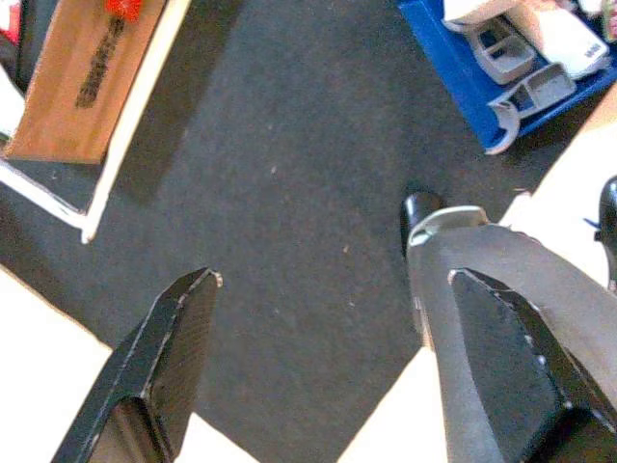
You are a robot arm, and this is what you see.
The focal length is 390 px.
**Compute the depth of the point at (410, 60) in camera coordinates.
a. 44.6 inches b. 170.9 inches c. 87.3 inches d. 22.8 inches**
d. 22.8 inches

**What is the distance between the point at (467, 199) and the point at (410, 60), measured point to point?
a. 1.2 inches b. 2.3 inches c. 4.5 inches d. 8.8 inches**
d. 8.8 inches

**Give the depth of the point at (149, 171) relative to the camera.
a. 27.9 inches b. 14.1 inches**
a. 27.9 inches

**Report the depth value at the point at (83, 28).
a. 21.5 inches b. 14.3 inches**
a. 21.5 inches

**please estimate depth for the point at (268, 136)
a. 45.8 inches b. 148.6 inches c. 25.4 inches d. 82.4 inches**
c. 25.4 inches

**Check if the point at (467, 199) is closer to camera than the point at (167, 95).
a. Yes b. No**
a. Yes

